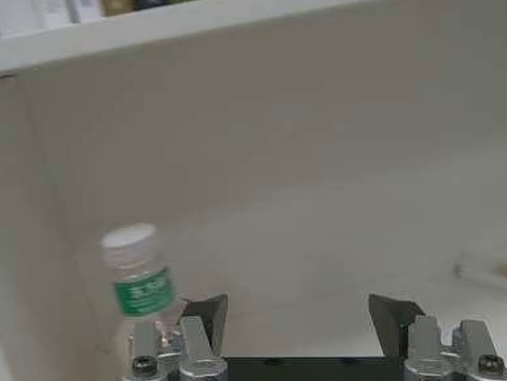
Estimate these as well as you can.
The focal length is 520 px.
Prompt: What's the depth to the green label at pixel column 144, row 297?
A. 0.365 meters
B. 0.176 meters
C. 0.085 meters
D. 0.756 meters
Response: A.

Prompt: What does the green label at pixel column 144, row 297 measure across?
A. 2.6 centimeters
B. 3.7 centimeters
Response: A.

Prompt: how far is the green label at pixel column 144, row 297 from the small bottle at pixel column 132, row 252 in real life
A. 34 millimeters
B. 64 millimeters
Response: A.

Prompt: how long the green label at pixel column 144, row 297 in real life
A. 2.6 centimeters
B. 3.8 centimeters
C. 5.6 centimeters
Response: B.

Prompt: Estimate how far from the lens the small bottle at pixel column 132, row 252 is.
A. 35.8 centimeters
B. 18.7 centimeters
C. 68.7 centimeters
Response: A.

